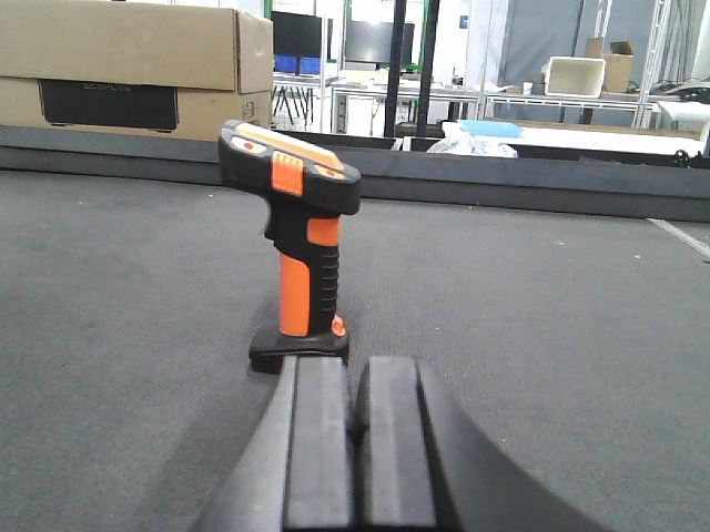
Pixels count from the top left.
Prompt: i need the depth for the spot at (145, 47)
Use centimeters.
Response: 93.0 cm.

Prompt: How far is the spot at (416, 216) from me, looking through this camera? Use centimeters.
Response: 85.0 cm.

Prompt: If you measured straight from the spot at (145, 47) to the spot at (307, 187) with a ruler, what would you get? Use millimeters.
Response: 721 mm.

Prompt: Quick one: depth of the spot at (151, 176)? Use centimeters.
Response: 97.9 cm.

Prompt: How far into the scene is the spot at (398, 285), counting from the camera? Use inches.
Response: 23.6 in.

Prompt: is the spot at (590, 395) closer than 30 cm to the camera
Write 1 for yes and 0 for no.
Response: 0

